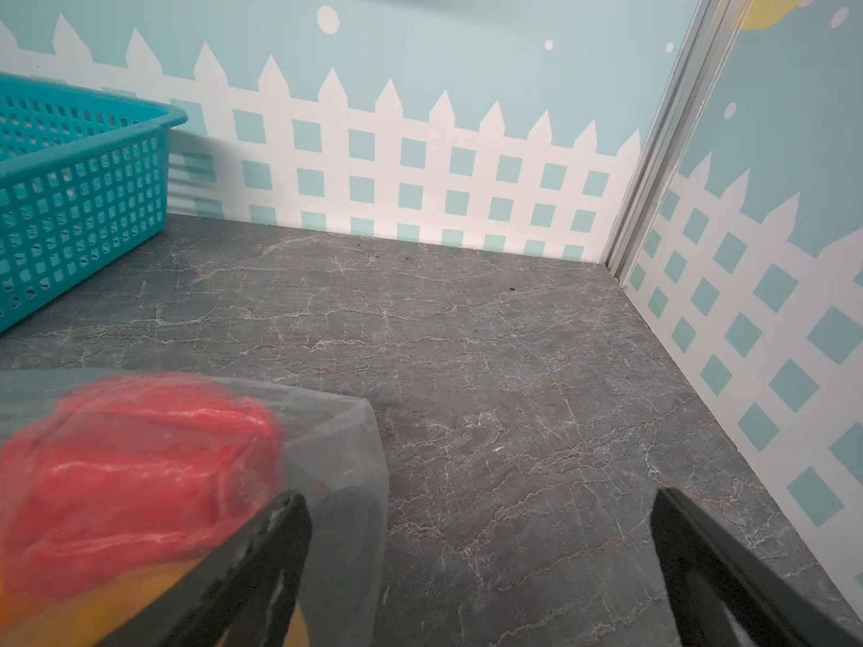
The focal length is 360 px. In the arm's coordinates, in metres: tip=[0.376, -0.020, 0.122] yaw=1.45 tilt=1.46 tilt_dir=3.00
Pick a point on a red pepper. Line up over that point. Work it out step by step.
Red pepper: at (124, 486)
Spot straight below the gripper: below the picture
Gap right in the picture: about -0.103 m
Gap up in the picture: about 0.014 m
Picture right, in the arm's axes = (cos(yaw), sin(yaw)) = (cos(1.45), sin(1.45)) = (0.121, 0.993)
Picture up, in the arm's axes = (-sin(yaw), cos(yaw)) = (-0.993, 0.121)
Move = gap right * picture right + gap up * picture up = -0.103 * (0.121, 0.993) + 0.014 * (-0.993, 0.121) = (-0.026, -0.101) m
Target = tip + move = (0.376, -0.020) + (-0.026, -0.101) = (0.350, -0.121) m
Distance to move = sqrt((-0.026)^2 + (-0.101)^2) = 0.104 m
Lined up already (within 0.02 m)? 0.104 >= 0.02, so no
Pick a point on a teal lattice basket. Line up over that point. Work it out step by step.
Teal lattice basket: at (70, 149)
Spot straight below the gripper: below the picture
Gap right in the picture: about -0.268 m
Gap up in the picture: about 0.201 m
Picture right, in the arm's axes = (cos(yaw), sin(yaw)) = (cos(1.45), sin(1.45)) = (0.121, 0.993)
Picture up, in the arm's axes = (-sin(yaw), cos(yaw)) = (-0.993, 0.121)
Move = gap right * picture right + gap up * picture up = -0.268 * (0.121, 0.993) + 0.201 * (-0.993, 0.121) = (-0.232, -0.242) m
Target = tip + move = (0.376, -0.020) + (-0.232, -0.242) = (0.144, -0.262) m
Distance to move = sqrt((-0.232)^2 + (-0.242)^2) = 0.335 m
Lined up already (within 0.02 m)? 0.335 >= 0.02, so no
